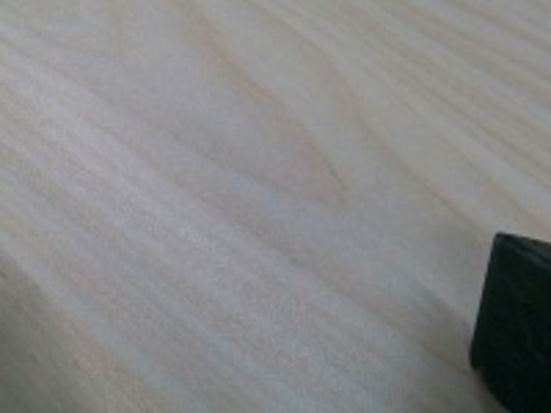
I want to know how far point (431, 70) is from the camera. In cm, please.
around 13.9 centimetres
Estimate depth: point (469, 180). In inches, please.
around 5.0 inches
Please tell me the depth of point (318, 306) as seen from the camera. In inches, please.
around 4.2 inches
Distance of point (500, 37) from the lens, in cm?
around 14.7 centimetres
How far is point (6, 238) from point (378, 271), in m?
around 0.068 metres
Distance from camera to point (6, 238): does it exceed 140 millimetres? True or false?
false
